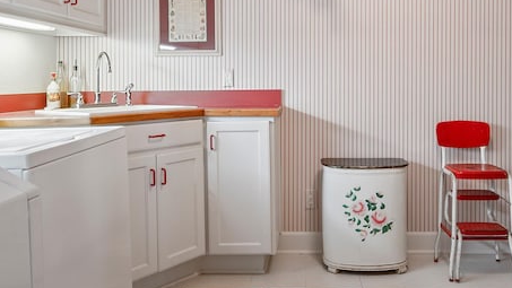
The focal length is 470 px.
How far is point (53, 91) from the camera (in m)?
2.79
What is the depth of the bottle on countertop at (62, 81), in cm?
296.3
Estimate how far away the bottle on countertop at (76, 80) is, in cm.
295.1
